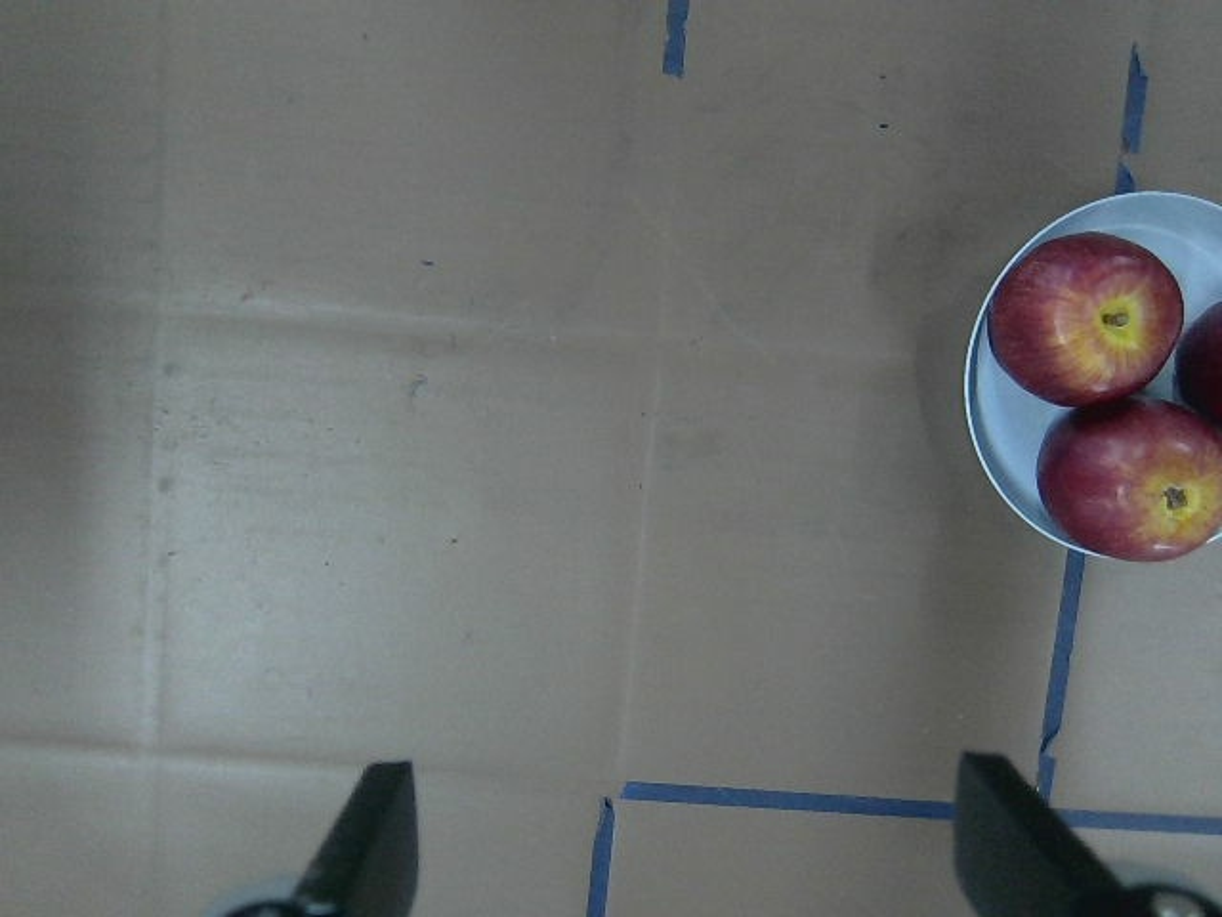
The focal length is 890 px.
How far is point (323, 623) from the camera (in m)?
0.462
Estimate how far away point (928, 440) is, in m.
0.464
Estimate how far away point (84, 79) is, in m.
0.433
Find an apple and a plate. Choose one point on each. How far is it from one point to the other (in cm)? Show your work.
Apple: at (1089, 314), depth ≈ 38.9 cm
Plate: at (1177, 228), depth ≈ 44.9 cm
Difference in the image plane ≈ 9.4 cm
Depth difference = 44.9 - 38.9 = 6.0 cm
Straight-line distance = sqrt(difference in the image plane^2 + depth difference^2) = sqrt(9.4^2 + 6.0^2) = 11.2 cm
